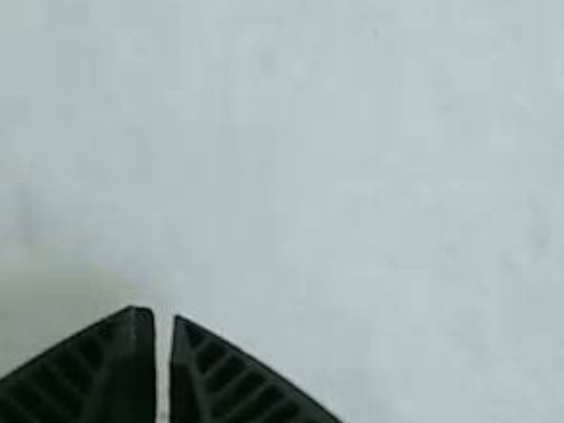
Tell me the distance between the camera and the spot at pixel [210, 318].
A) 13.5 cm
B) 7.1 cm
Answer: A
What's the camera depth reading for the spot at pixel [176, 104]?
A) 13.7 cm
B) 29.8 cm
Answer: A
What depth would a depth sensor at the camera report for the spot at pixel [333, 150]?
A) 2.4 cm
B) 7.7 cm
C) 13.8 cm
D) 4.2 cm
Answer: C
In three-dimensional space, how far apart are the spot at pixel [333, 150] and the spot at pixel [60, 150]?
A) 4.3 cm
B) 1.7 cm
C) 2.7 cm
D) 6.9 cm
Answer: A
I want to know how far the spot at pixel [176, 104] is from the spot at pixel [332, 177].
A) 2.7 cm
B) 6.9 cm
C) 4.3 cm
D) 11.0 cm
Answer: A
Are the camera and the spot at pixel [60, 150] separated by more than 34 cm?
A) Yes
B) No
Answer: B
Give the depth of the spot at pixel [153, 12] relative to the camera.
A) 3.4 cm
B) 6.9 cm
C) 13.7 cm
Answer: C
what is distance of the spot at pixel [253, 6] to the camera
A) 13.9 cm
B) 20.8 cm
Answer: A
